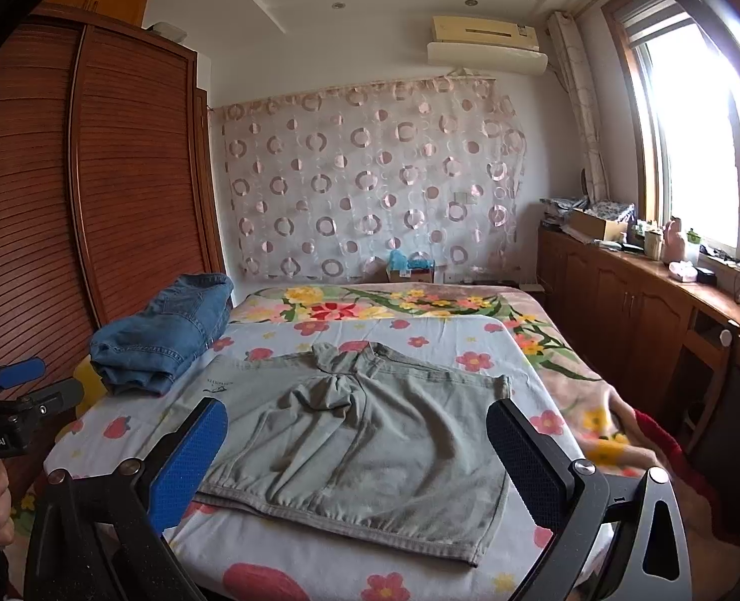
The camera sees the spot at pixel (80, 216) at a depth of 0.6 m.
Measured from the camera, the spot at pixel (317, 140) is 2.0 m away.
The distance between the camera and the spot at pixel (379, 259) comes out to 2.2 m.
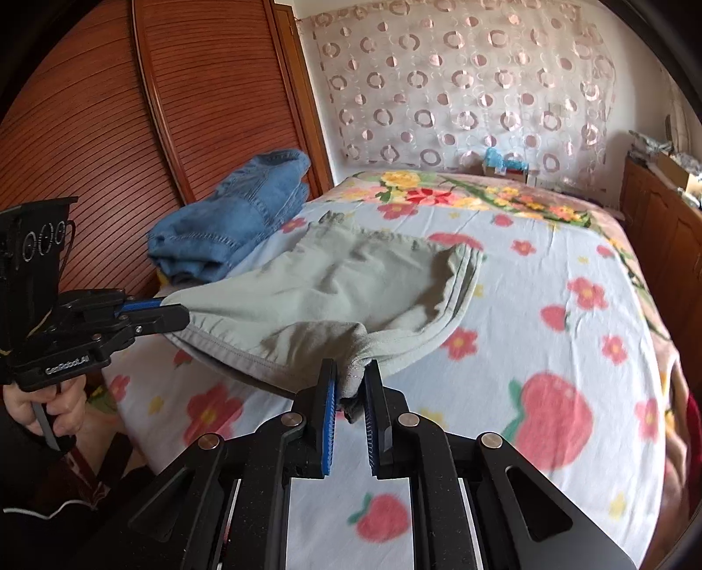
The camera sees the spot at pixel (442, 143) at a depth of 1.5 m.
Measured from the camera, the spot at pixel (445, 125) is 1.4 m away.
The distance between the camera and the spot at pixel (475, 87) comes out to 1.1 m.
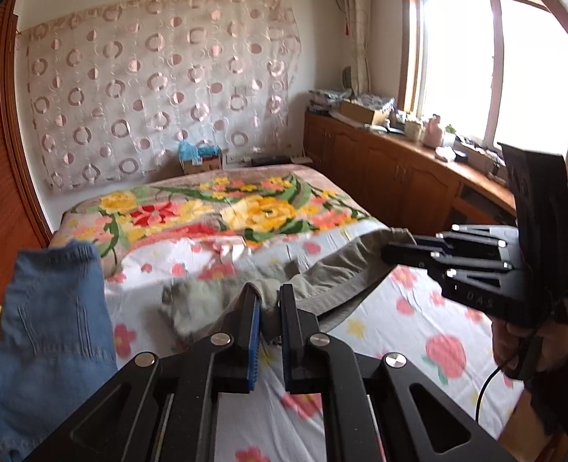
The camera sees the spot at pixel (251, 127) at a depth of 1.8 m.
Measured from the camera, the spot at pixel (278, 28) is 1.4 m away.
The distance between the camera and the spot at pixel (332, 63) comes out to 1.8 m.
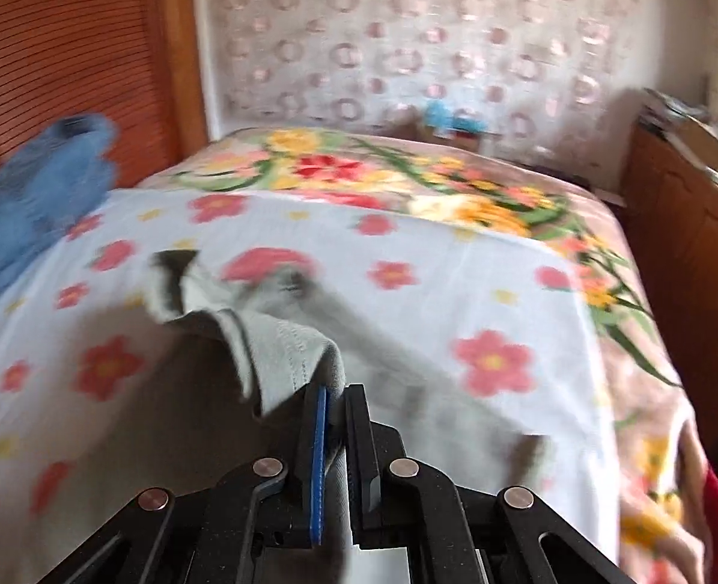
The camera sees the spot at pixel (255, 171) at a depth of 1.0 m.
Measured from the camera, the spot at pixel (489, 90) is 1.6 m away.
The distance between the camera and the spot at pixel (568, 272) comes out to 0.3 m.
